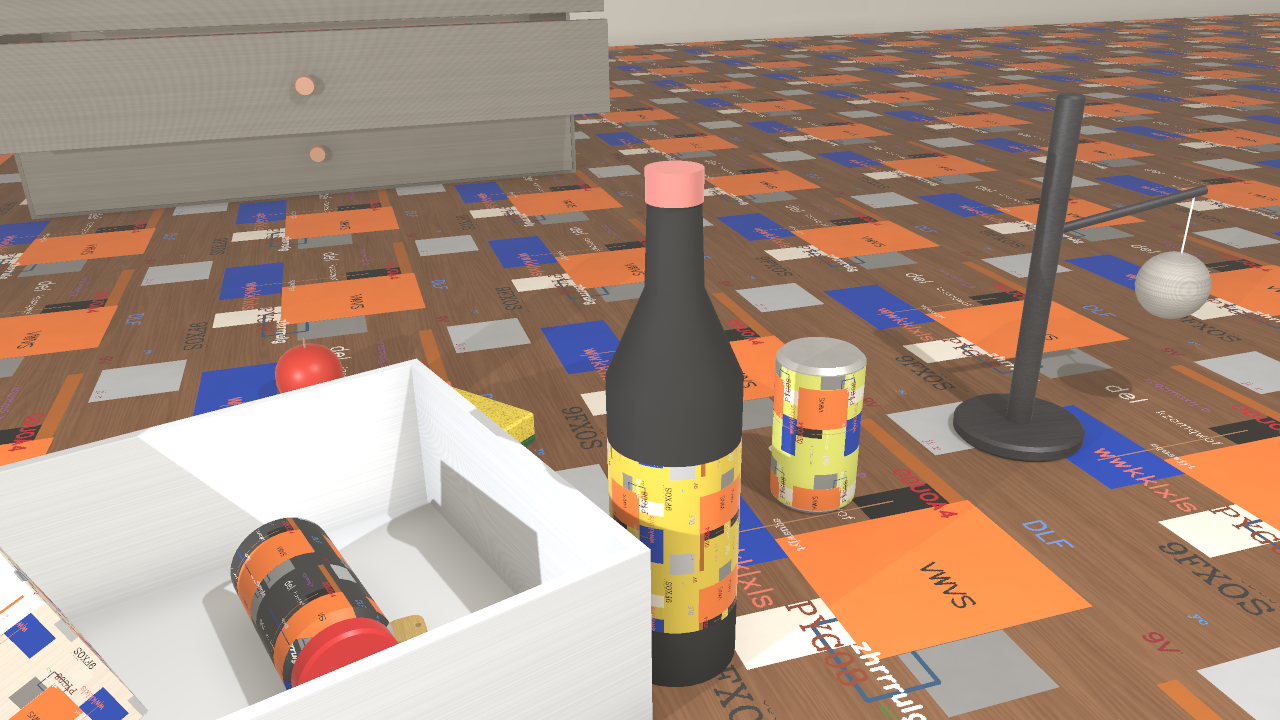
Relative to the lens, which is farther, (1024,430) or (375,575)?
(1024,430)

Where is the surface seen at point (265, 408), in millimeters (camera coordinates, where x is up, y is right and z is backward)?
(-33, -255, -660)

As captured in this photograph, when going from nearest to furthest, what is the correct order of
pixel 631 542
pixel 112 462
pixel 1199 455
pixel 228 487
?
pixel 631 542, pixel 112 462, pixel 228 487, pixel 1199 455

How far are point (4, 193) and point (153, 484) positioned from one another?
4.534 ft

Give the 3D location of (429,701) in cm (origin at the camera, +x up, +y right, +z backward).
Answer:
(-15.7, -9.7, -44.5)

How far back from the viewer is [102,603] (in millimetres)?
640

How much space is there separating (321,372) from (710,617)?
49.3cm

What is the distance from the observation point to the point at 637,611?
0.507m

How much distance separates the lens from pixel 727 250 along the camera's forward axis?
4.412 feet

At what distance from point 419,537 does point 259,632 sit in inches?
6.33

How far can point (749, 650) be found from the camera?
23.73 inches

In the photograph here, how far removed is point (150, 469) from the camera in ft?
2.064

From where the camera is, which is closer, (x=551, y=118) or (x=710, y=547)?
(x=710, y=547)

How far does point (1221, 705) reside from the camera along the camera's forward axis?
0.555 meters

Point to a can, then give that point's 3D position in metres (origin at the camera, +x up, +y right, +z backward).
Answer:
(816, 423), at (-0.046, 0.128, -0.706)

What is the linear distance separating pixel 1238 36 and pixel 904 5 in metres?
1.241

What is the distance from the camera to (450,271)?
1279 millimetres

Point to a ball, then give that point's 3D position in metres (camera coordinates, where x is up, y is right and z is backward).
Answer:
[1173,285], at (0.061, 0.435, -0.792)

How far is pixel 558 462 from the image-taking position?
0.818 meters
